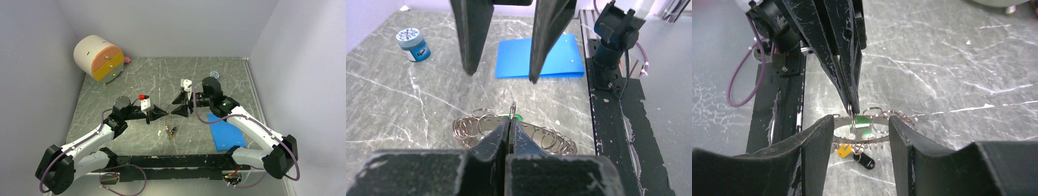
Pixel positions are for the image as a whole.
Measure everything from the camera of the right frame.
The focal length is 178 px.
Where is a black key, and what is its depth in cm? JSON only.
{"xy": [865, 160], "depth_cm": 35.5}
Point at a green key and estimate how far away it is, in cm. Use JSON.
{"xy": [865, 127], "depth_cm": 19.4}
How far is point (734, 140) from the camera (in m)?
0.39
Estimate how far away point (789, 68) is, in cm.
45.2
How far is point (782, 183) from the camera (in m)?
0.06
